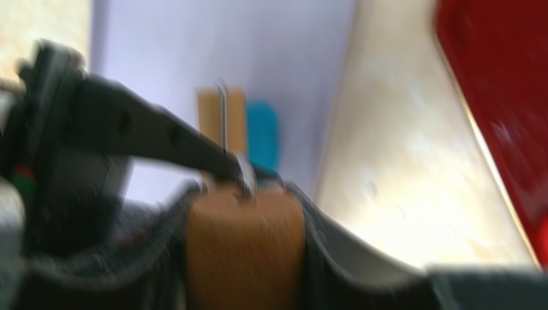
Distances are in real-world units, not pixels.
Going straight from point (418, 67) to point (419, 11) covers 36 mm.
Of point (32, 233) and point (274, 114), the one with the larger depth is point (274, 114).
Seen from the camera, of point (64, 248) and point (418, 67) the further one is point (418, 67).
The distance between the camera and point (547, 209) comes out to 249 mm.
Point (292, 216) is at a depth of 93 mm.
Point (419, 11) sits 248 mm from the camera.
